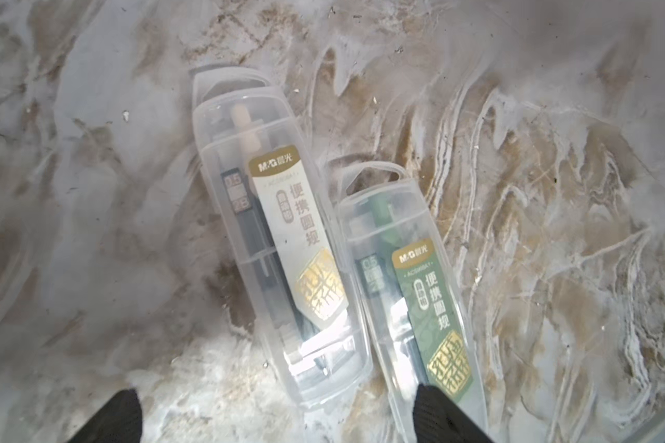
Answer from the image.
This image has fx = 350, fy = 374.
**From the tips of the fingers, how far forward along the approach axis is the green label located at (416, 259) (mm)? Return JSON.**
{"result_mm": 68}

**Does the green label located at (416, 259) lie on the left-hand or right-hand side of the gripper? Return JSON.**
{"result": "right"}

